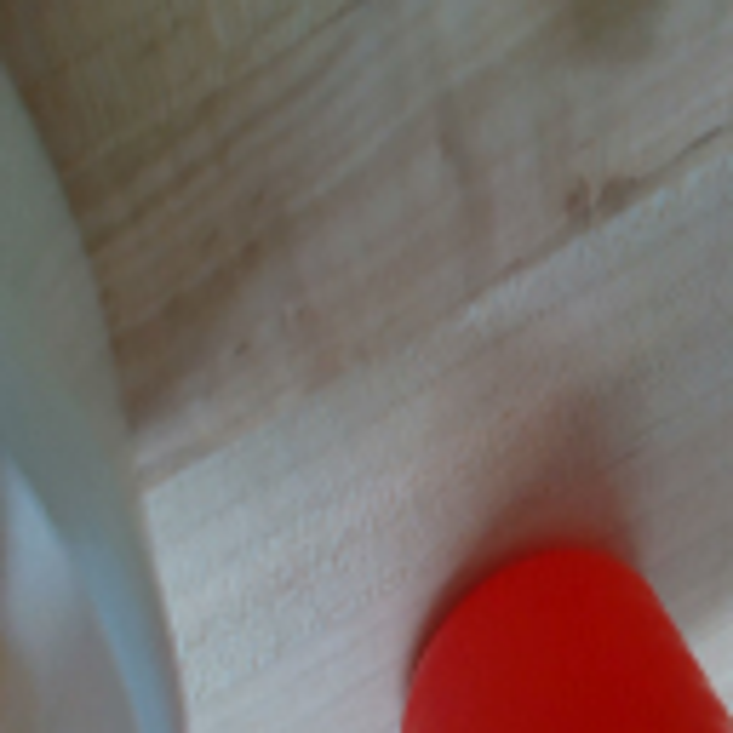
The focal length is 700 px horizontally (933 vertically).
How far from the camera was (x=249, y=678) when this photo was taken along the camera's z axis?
123 millimetres

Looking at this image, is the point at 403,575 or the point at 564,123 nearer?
the point at 564,123

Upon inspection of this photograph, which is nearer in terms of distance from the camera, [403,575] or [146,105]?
[146,105]

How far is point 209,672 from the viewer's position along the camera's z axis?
0.120 metres

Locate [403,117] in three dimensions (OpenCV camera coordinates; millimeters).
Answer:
(4, -22, 85)

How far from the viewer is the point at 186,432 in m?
0.098

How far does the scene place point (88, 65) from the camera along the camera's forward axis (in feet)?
0.247

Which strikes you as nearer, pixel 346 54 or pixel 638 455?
pixel 346 54

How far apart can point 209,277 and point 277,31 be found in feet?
0.080

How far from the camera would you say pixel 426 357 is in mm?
101

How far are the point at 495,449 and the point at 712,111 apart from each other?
4.6cm

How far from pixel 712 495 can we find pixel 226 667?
0.289ft

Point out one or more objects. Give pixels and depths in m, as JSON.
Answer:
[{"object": "red cup", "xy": [558, 655], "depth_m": 0.109}]

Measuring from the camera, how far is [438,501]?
0.372 ft

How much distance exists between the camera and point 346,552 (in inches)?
4.50

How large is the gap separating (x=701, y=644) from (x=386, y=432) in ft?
0.289

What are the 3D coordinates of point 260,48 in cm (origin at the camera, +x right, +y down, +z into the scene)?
(-1.2, -2.6, 7.8)

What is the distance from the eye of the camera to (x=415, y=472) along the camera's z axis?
11.0 centimetres
